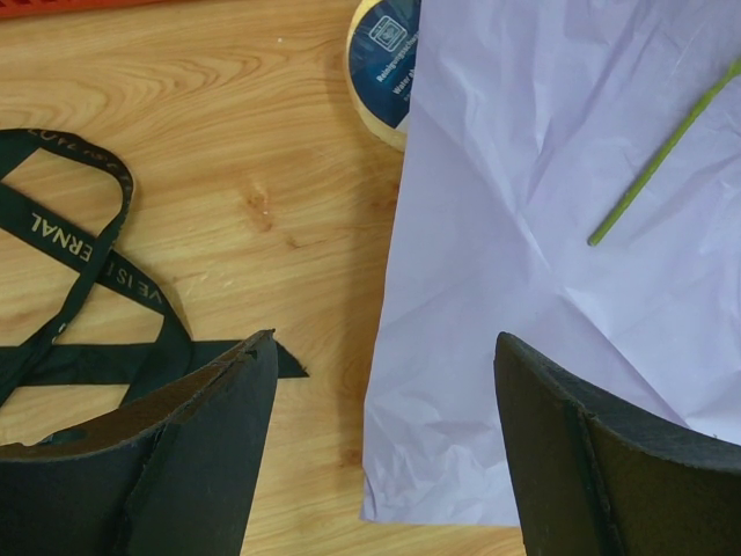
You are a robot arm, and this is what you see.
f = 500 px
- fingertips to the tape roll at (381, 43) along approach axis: 22cm
